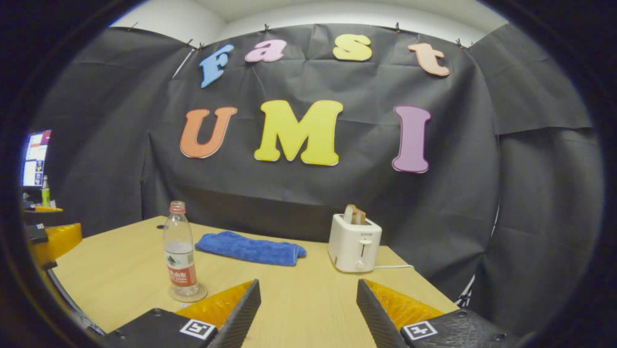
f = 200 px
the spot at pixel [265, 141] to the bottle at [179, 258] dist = 0.639 m.
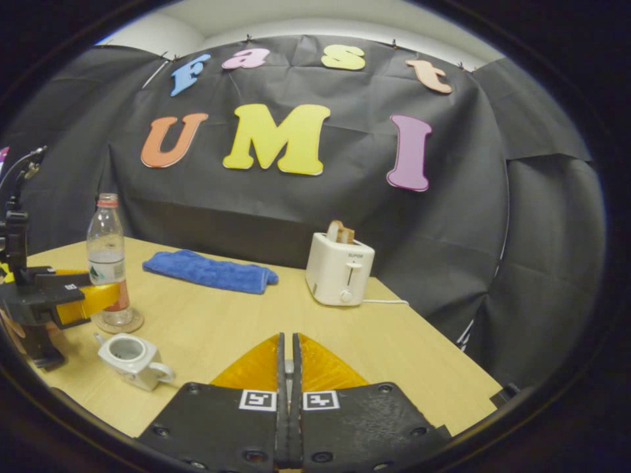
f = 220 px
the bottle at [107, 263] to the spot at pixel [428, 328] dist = 0.623 m.
